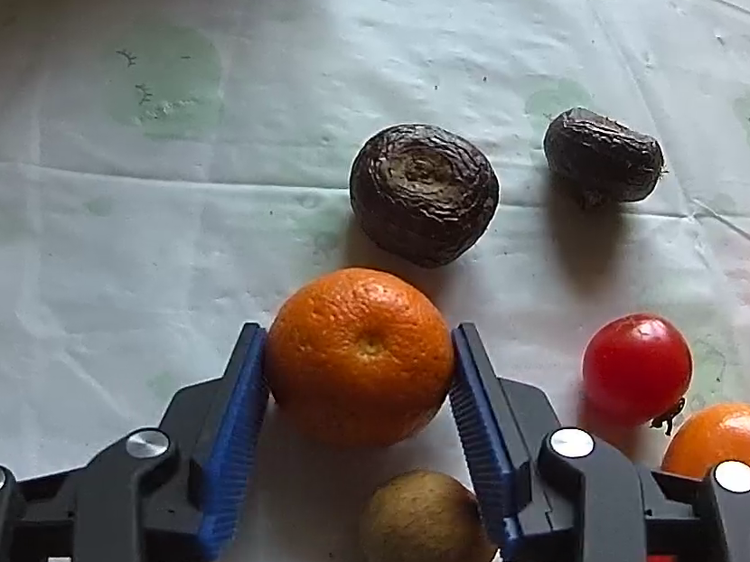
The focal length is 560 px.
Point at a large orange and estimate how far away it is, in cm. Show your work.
Position in the image: (358, 349)
Edges: (266, 357), (453, 357)
Span in the image = 453 − 266 = 187 px
Actual span ≈ 3.7 cm
Depth = focal length × actual span ÷ span in the image = 560 × 3.7 ÷ 187 = 11.1 cm
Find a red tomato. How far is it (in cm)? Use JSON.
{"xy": [639, 357], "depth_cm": 11.8}
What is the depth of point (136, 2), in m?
0.212
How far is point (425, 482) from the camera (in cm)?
9.7
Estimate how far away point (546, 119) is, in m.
0.196
